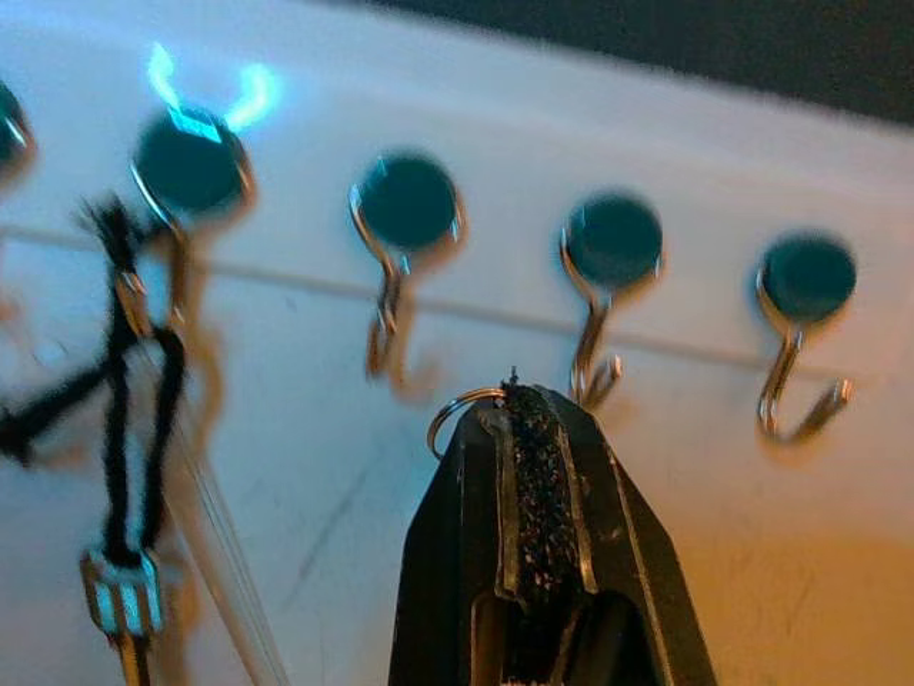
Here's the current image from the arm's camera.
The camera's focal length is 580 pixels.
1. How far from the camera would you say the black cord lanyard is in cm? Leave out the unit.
10.5
